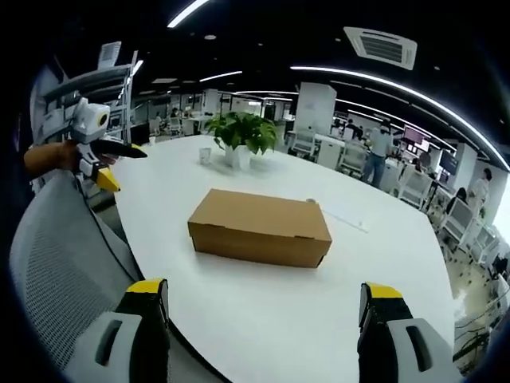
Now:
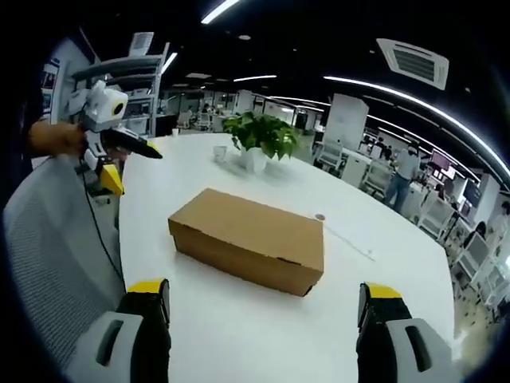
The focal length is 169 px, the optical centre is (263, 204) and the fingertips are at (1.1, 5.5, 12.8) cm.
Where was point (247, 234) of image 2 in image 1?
[262, 223]
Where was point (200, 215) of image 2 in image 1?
[216, 213]
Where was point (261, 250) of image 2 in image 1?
[278, 232]
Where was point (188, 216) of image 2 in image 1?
[204, 216]
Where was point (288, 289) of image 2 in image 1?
[301, 263]
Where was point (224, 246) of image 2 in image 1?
[247, 236]
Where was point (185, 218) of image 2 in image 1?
[204, 218]
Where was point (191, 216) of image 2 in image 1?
[208, 216]
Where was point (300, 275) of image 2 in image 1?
[312, 249]
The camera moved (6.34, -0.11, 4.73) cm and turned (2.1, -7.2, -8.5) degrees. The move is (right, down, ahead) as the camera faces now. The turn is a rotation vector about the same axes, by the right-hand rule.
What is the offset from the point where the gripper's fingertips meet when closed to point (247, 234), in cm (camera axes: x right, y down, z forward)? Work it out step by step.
Match in image 1: (262, 223)
Lens distortion: small
Without the rotation = (262, 223) rotated by (-2.1, 7.2, 8.5) degrees = (280, 231)
Shift in x = 280 − 247 = 33 px
Pixels from centre = 280 − 263 = 17 px
Depth = (focal length × move right − pixels from centre × move ahead) ÷ shift = (169 × 6.34 − 17 × 4.73) ÷ 33 = (1071.46 − 80.41) ÷ 33 = 991.05 ÷ 33 = 30.0 cm
Right of the camera ≈ -2.9 cm
Down from the camera ≈ 5.5 cm
From the fingertips = (right, down, depth) − fingertips = (-2.9, 5.5, 30.0) − (1.1, 5.5, 12.8) = (-4.0, 0.0, 17.2) cm
Would the fingertips close on that exact spot? no
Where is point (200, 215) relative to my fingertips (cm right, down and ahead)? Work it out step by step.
Match in image 1: (216, 213)
Lens distortion: small
Without the rotation = (216, 213) rotated by (-2.1, 7.2, 8.5) degrees = (237, 214)
Shift in x = 237 − 200 = 37 px
Pixels from centre = 237 − 263 = -26 px
Depth = (focal length × move right − pixels from centre × move ahead) ÷ shift = (169 × 6.34 − (-26) × 4.73) ÷ 37 = (1071.46 − (-122.98)) ÷ 37 = 1194.44 ÷ 37 = 32.3 cm
Right of the camera ≈ -12.7 cm
Down from the camera ≈ 2.2 cm
From the fingertips = (right, down, depth) − fingertips = (-12.7, 2.2, 32.3) − (1.1, 5.5, 12.8) = (-13.8, -3.3, 19.5) cm
Would the fingertips close on that exact spot? no
